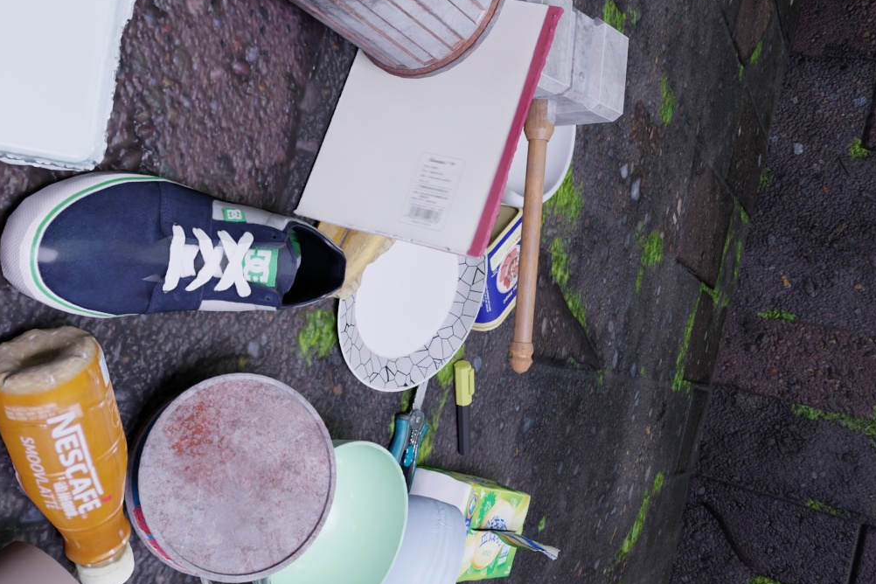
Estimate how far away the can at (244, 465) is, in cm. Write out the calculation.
Endpoints: (127, 477), (336, 477)
Real span ≈ 13.7 cm
Span in the image = 336 - 127 = 209 px
Focal length ≈ 800 px
Distance = focal length · real span / span in the image = 800 · 13.7 / 209 = 52.4 cm
